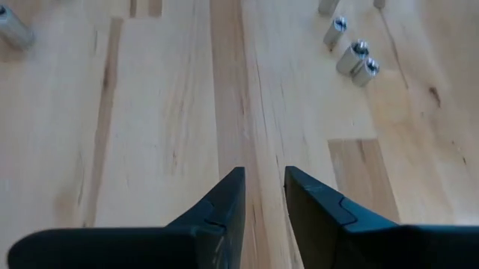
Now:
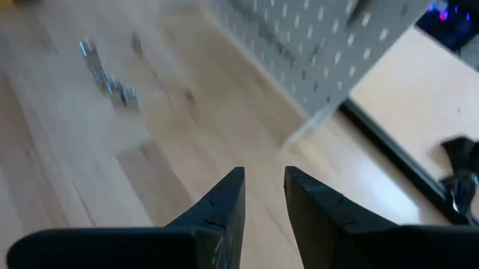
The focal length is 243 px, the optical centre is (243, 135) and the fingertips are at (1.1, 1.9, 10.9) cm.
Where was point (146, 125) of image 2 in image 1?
[371, 115]
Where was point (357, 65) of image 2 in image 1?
out of view
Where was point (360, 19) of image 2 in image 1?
out of view
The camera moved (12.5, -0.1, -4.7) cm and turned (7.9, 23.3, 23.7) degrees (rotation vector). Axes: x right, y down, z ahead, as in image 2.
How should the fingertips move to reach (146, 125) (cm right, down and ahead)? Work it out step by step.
In image 1: (371, 115)
Lens distortion: small
Corrected for the turn = (371, 115) rotated by (-7.9, -23.3, -23.7) degrees = (254, 123)
Shift in x = 254 - 146 = 108 px
Pixels from centre = 254 - 243 = 11 px
Depth = (focal length * move right - pixels from centre * move ahead) / shift = (243 * 12.5 - 11 * (-4.7)) / 108 = (3037.5 - (-51.7)) / 108 = 3089.2 / 108 = 28.6 cm
Right of the camera = (x - centre x) * depth / focal length = (146 - 243) * 28.6 / 243 = -11.4 cm
Down from the camera = (y - centre y) * depth / focal length = (125 - 135) * 28.6 / 243 = -1.2 cm
Offset = (right, down, depth) - fingertips = (-11.4, -1.2, 28.6) - (1.1, 1.9, 10.9) = (-12.5, -3.1, 17.7) cm
Would closing now pinch that exact spot? no
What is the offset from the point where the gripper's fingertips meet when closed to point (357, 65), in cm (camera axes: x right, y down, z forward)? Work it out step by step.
In image 1: out of view, so can't triangulate
Estimated depth: about 28.2 cm
Right of the camera: about 13.4 cm
Down from the camera: about -8.3 cm
Offset = (right, down, depth) - fingertips = (13.4, -8.3, 28.2) - (1.1, 1.9, 10.9) = (12.3, -10.2, 17.3) cm
Would closing now pinch that exact spot? no
